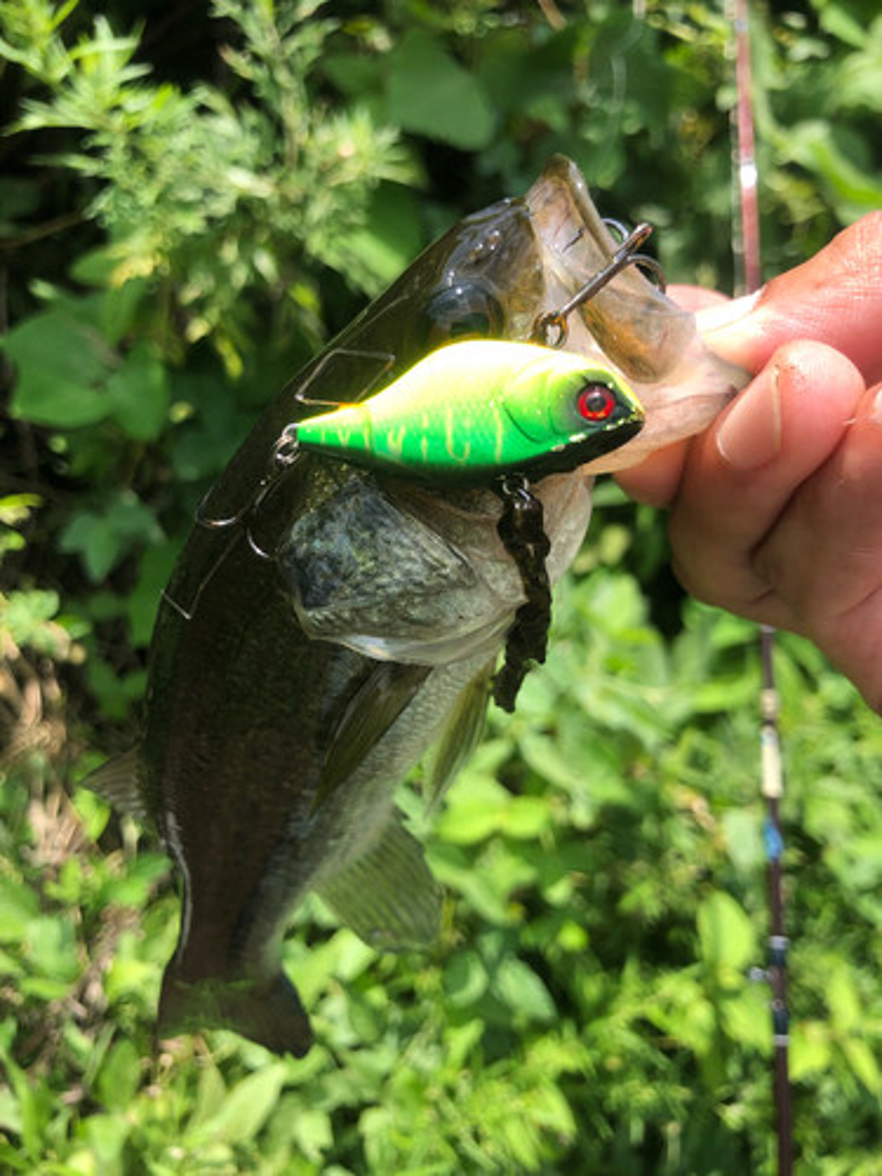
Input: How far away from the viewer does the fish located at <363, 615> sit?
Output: 18.9 centimeters.
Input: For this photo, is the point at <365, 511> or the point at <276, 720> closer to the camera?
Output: The point at <365, 511>.
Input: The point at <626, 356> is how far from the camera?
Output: 17.8 centimeters.
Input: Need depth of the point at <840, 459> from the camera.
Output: 20.4 centimeters.
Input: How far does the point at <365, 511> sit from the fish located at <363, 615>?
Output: 1.9 centimeters.
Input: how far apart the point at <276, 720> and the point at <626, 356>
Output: 10.2 centimeters.
